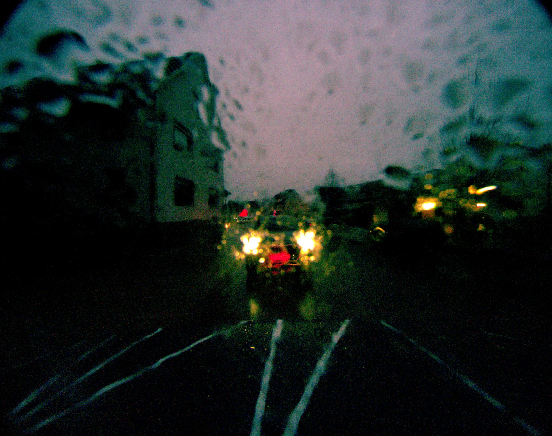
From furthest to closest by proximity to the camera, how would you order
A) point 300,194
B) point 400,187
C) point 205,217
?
point 300,194 > point 400,187 > point 205,217

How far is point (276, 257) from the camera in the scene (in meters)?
5.07

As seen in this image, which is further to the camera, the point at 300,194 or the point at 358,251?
the point at 300,194

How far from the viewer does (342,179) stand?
19805 mm

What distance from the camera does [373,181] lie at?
5047cm

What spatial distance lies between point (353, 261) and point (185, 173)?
9.22m

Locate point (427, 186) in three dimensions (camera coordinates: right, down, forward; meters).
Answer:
(29.28, -6.06, 38.08)

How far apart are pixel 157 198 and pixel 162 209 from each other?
54cm

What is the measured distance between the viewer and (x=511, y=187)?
63.7 feet

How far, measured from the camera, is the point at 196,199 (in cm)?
1185

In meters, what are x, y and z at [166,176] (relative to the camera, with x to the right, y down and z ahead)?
(-4.89, -1.85, 9.04)

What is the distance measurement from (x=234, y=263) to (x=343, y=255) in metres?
4.64

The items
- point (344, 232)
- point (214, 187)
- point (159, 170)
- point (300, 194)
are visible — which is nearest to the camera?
point (159, 170)

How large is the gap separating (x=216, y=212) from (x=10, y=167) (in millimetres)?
9604

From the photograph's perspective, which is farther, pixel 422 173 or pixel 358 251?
pixel 422 173

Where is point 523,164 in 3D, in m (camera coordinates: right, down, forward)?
(23.62, -5.08, 18.66)

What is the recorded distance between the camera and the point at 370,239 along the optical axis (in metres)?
11.9

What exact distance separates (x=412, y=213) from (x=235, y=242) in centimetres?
1264

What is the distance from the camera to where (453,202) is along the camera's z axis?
13640 mm

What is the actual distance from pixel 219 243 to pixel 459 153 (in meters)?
12.3

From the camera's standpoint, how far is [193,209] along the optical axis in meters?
11.5

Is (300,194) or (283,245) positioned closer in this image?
(283,245)

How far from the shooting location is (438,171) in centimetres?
4128
